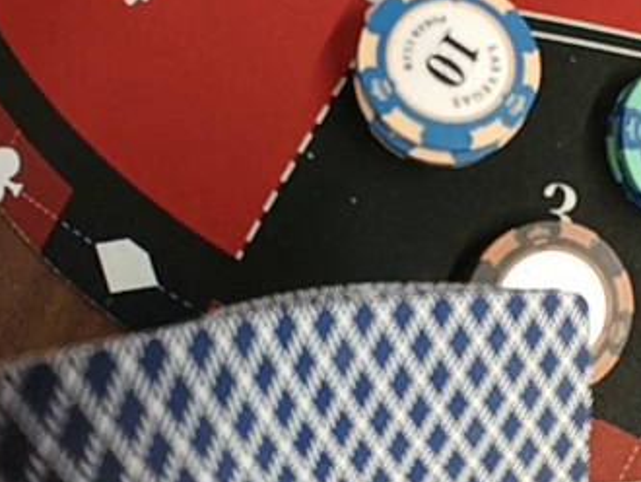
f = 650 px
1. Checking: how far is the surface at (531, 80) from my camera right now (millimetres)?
133 millimetres or so.
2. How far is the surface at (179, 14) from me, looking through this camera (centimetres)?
Its depth is about 14.9 centimetres.
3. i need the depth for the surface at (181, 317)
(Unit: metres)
0.145 metres, roughly.
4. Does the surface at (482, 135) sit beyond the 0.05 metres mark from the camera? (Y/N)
Y
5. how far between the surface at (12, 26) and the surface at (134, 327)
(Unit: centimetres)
Somewhere around 8.2 centimetres.
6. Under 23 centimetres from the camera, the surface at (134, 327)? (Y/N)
Y
